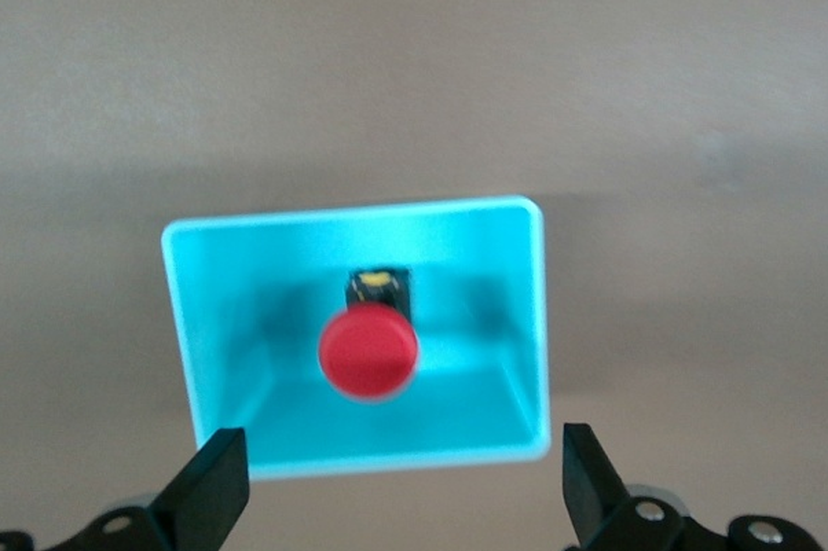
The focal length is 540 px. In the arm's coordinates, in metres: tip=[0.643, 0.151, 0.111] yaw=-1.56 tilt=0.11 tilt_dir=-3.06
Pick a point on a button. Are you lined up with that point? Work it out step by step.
Button: at (367, 355)
Going straight down, the gripper lands at: (414, 375)
Error right in the image ≈ -0.018 m
Error up in the image ≈ 0.009 m
Image right, in the arm's axes = (cos(yaw), sin(yaw)) = (cos(-1.56), sin(-1.56)) = (0.011, -1.000)
Image up, in the arm's axes = (-sin(yaw), cos(yaw)) = (1.000, 0.011)
Move = error right × image right + error up × image up = -0.018 × (0.011, -1.000) + 0.009 × (1.000, 0.011) = (0.009, 0.018) m
New position = tip + move = (0.643, 0.151) + (0.009, 0.018) = (0.652, 0.169) m
Distance to move = √(0.009² + 0.018²) = 0.02012 m
Lined up (within 0.02 m)? 0.02012 ≥ 0.02, so no
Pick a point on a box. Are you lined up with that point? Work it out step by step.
Box: at (183, 313)
Going straight down, the gripper lands at: (414, 375)
Error right in the image ≈ -0.091 m
Error up in the image ≈ 0.025 m
Image right, in the arm's axes = (cos(yaw), sin(yaw)) = (cos(-1.56), sin(-1.56)) = (0.011, -1.000)
Image up, in the arm's axes = (-sin(yaw), cos(yaw)) = (1.000, 0.011)
Move = error right × image right + error up × image up = -0.091 × (0.011, -1.000) + 0.025 × (1.000, 0.011) = (0.024, 0.091) m
New position = tip + move = (0.643, 0.151) + (0.024, 0.091) = (0.667, 0.242) m
Distance to move = √(0.024² + 0.091²) = 0.094 m
Lined up (within 0.02 m)? 0.094 ≥ 0.02, so no
